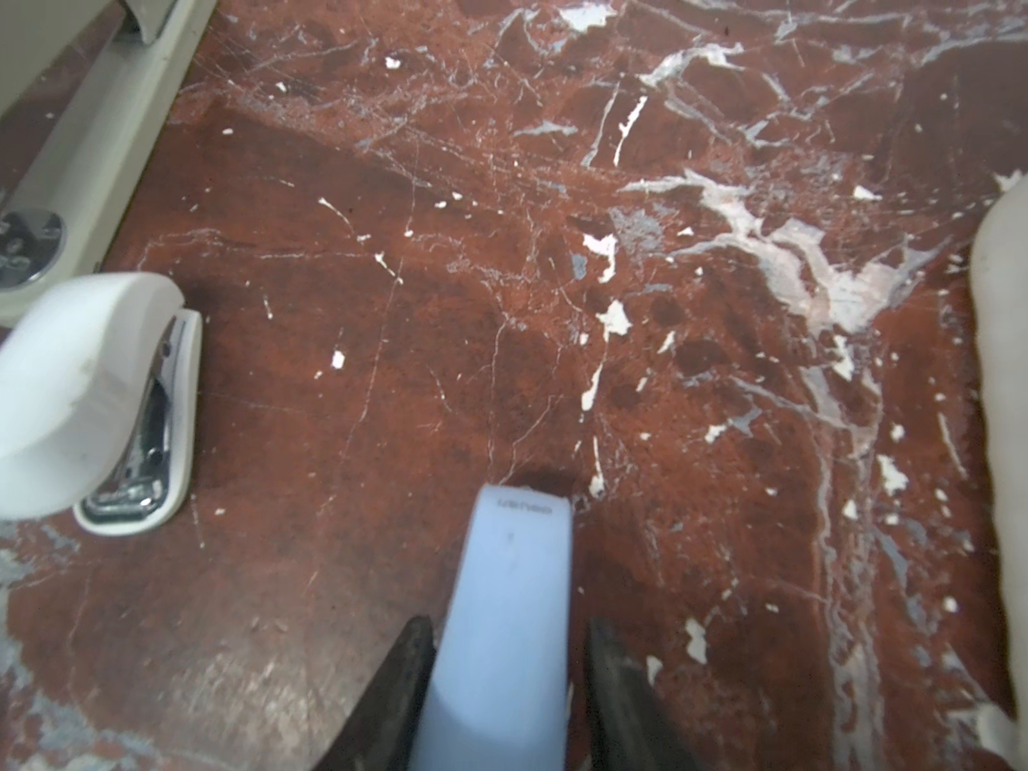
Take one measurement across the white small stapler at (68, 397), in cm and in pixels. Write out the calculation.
Real size ≈ 5.5 cm
Endpoints: (50, 513), (87, 276)
Size in the image = √((87 − 50)² + (513 − 276)²) = 240 px
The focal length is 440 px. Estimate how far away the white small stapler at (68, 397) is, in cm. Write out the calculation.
Distance from the camera = focal length × real size / size in the image = 440 × 5.5 / 240 = 10.1 cm
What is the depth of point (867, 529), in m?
0.111
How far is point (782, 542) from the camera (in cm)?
11.1
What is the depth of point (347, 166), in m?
0.151
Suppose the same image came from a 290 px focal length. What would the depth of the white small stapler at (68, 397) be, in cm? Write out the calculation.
Distance from the camera = focal length × real size / size in the image = 290 × 5.5 / 240 = 6.6 cm
